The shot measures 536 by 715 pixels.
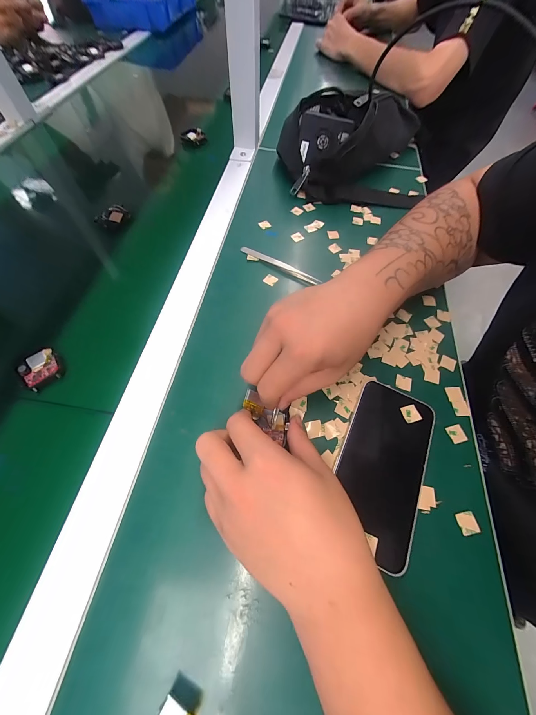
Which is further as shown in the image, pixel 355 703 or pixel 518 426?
pixel 518 426

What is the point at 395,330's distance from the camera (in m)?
0.307

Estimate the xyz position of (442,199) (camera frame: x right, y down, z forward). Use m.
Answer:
(0.184, -0.167, 0.281)

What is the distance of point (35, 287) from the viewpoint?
2.890 ft

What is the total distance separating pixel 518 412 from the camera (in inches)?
9.29

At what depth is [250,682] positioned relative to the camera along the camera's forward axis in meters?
0.169

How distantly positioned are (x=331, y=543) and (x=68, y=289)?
1.129m

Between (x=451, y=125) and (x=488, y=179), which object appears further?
(x=451, y=125)

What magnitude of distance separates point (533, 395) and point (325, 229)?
31.0cm

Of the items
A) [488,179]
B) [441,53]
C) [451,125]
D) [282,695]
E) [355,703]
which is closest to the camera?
[355,703]

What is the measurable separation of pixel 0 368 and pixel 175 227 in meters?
0.803

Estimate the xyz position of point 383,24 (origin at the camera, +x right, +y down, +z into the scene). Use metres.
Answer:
(0.378, -1.091, 0.871)

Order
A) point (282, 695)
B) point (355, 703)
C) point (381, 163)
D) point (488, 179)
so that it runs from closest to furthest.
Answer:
1. point (355, 703)
2. point (282, 695)
3. point (488, 179)
4. point (381, 163)

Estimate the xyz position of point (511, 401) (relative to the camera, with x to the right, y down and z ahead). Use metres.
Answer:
(0.221, 0.040, 0.242)

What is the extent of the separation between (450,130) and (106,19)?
3.795 ft

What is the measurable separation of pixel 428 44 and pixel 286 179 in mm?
994

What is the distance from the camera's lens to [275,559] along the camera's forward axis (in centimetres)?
15.7

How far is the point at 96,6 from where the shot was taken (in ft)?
2.797

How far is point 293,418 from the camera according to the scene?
0.785 feet

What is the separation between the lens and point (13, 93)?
1.637 feet

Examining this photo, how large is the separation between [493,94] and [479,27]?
0.248 meters

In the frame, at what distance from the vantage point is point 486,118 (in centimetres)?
78.0

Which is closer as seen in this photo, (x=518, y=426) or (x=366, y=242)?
(x=518, y=426)
